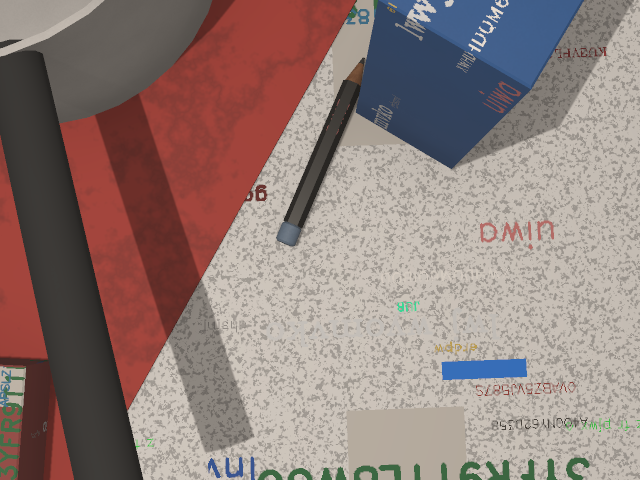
Question: Range to the point at (419, 118)?
Answer: 0.367 metres

Question: Tell me the distance from the viewpoint to the pencil at (321, 157).
Answer: 0.413 metres

Question: Please tell me the depth of the point at (432, 15) as seen from the camera.
Answer: 0.265 metres

Question: what's the real distance the point at (114, 99) to the pencil at (321, 157)
Answer: 0.107 metres

Question: Let me know the depth of the point at (114, 99).
Answer: 0.410 metres

Question: Check whether the distance from the camera to the point at (614, 56) exceeds 0.94 metres. Write 1 for yes and 0 for no.
Answer: 0

Question: How far into the scene is the point at (255, 66), counting from the camera?
Answer: 0.424 metres

Question: If you measured straight from the point at (432, 15) to the point at (255, 66) with a ruler, what would you get?
Answer: 0.174 metres

